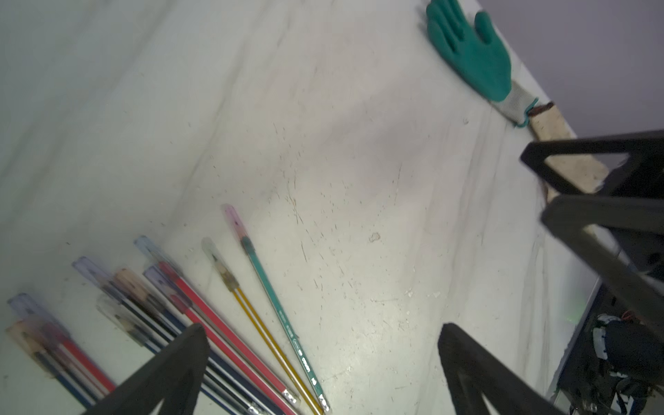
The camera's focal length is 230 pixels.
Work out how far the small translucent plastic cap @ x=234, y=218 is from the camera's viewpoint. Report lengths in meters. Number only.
0.228
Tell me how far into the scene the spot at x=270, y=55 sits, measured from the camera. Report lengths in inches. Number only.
10.9
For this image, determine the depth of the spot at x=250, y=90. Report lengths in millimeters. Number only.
261
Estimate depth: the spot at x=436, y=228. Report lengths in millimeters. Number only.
293
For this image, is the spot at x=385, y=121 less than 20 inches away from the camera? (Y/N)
Y
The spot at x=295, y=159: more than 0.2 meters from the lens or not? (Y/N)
Y
